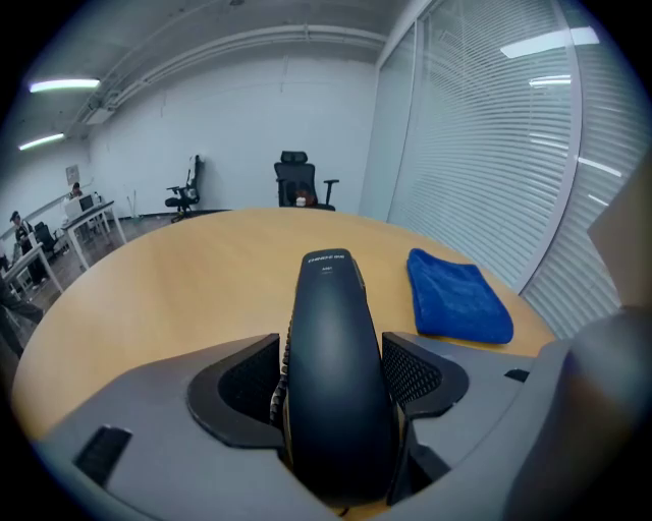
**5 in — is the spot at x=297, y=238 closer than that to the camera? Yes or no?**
no

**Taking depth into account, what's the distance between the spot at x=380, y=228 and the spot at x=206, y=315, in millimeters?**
About 399 mm, straight-line.

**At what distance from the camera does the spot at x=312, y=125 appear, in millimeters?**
Approximately 1788 mm.

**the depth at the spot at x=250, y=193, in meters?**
2.301 m, roughly.

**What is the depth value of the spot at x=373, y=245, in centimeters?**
It's roughly 30.0 cm from the lens.

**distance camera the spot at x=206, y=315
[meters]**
The spot at x=206, y=315 sits about 0.131 m away.

